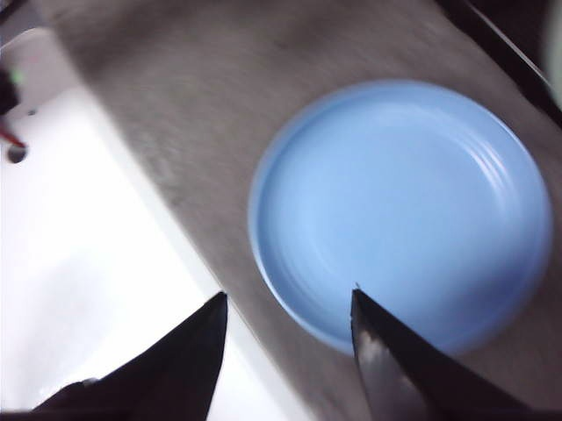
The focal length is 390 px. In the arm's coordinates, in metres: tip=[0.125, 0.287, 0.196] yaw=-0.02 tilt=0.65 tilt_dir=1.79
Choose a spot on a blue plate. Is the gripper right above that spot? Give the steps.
Blue plate: pixel (395, 190)
Where the gripper would land: (327, 310)
Offset right in the picture ~ 0.051 m
Offset up in the picture ~ 0.088 m
Picture right, in the arm's axes = (cos(yaw), sin(yaw)) = (cos(-0.02), sin(-0.02)) = (1.000, -0.020)
Picture up, in the arm's axes = (-sin(yaw), cos(yaw)) = (0.020, 1.000)
Move = offset right * picture right + offset up * picture up = 0.051 * (1.000, -0.020) + 0.088 * (0.020, 1.000) = (0.053, 0.087) m
Goal = tip + move = (0.125, 0.287) + (0.053, 0.087) = (0.178, 0.374) m
Distance to move = sqrt(0.053**2 + 0.087**2) = 0.102 m
Lined up (within 0.02 m)? 0.102 >= 0.02, so no
